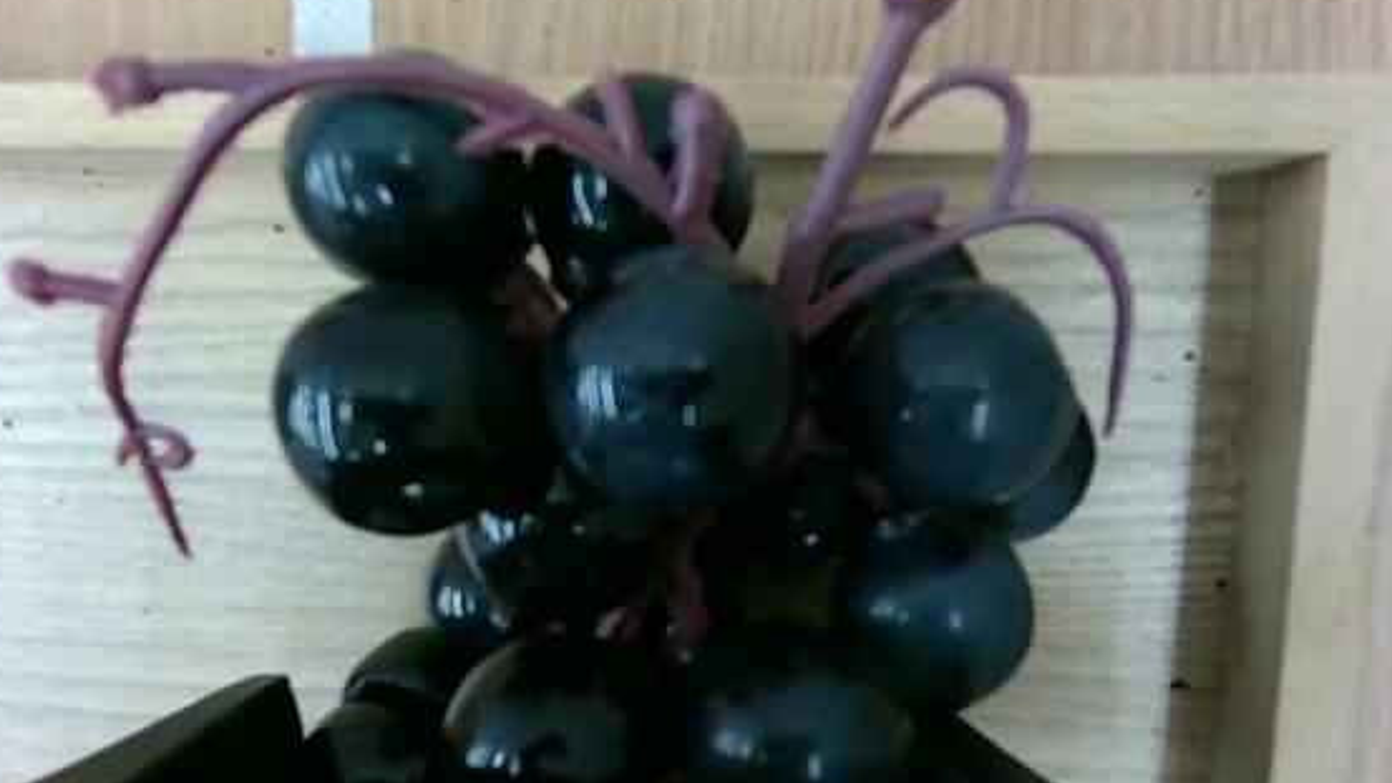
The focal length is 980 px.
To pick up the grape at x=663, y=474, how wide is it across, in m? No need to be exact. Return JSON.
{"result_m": 0.02}
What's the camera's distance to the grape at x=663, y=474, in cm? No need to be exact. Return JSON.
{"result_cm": 7}
